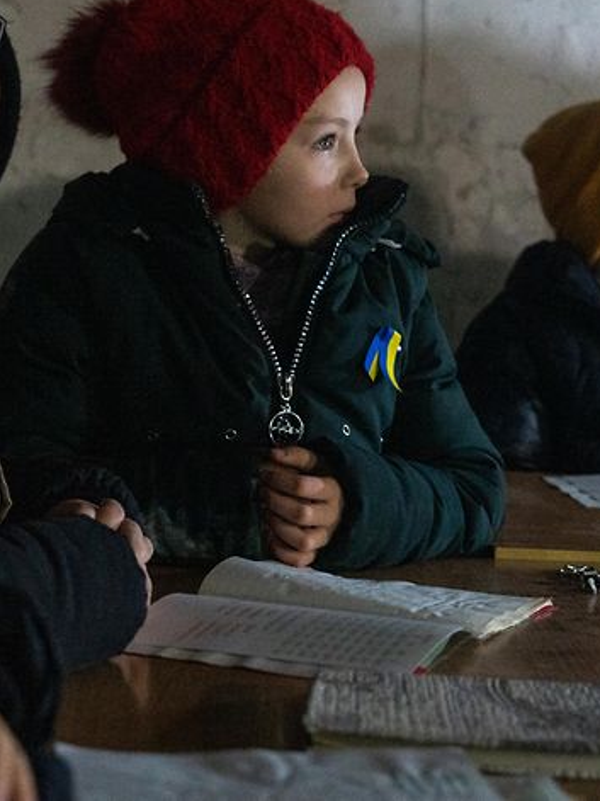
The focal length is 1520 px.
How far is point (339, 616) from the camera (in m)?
1.140
